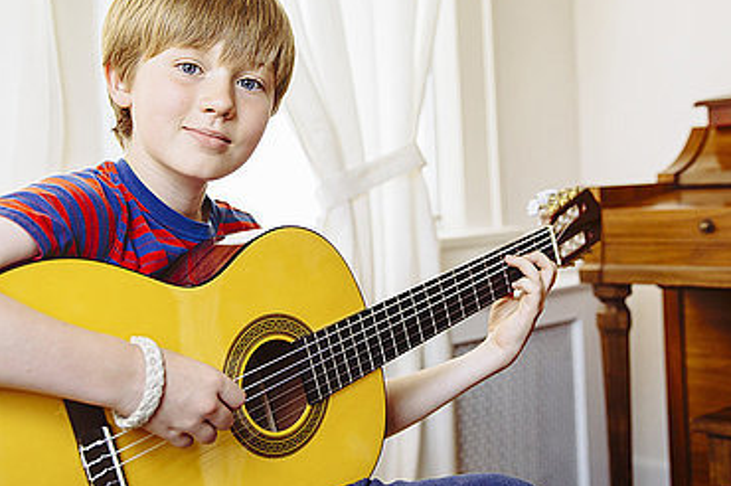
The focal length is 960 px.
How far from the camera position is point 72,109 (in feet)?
5.19

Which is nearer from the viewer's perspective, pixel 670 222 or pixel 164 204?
pixel 164 204

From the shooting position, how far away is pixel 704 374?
2234 mm

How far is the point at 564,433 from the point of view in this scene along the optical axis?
236 cm

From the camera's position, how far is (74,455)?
88cm

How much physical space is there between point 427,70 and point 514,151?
23.7 inches

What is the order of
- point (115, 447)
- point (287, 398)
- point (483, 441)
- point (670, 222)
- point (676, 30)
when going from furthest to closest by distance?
1. point (676, 30)
2. point (483, 441)
3. point (670, 222)
4. point (287, 398)
5. point (115, 447)

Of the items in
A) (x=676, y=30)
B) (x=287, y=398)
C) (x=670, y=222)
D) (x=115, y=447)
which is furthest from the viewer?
(x=676, y=30)

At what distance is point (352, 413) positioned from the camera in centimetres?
112

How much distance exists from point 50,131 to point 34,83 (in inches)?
3.1

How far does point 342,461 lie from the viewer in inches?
42.9

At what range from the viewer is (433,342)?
201 centimetres

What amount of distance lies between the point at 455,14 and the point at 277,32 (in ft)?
4.52

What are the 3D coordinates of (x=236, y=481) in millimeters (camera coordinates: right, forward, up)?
(-132, 993, -242)

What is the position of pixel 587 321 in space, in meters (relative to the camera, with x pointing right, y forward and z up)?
(0.55, 2.41, -0.19)

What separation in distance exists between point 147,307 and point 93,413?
0.39 feet

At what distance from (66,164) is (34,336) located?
809 mm

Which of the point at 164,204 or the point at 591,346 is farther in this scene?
the point at 591,346

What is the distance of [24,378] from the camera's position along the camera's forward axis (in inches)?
32.0

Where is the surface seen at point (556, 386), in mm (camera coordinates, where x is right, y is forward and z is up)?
(455, 2344, -341)

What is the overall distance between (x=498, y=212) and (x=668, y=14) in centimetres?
72

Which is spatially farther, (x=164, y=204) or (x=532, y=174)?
(x=532, y=174)

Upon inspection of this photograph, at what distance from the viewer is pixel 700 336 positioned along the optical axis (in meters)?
2.23
